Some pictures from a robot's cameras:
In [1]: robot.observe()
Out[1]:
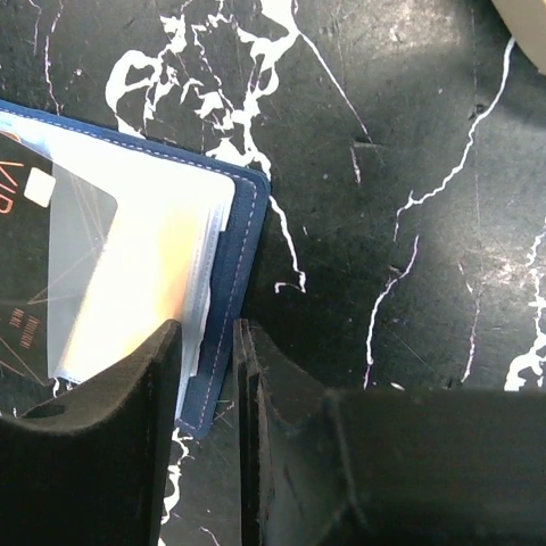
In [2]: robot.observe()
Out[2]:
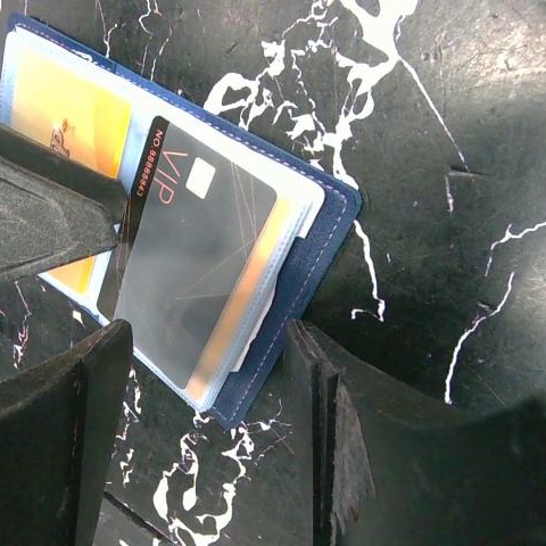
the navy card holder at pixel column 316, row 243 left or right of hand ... right
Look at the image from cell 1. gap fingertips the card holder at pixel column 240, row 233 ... 0.034 m
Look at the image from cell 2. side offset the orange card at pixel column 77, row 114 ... 0.048 m to the left
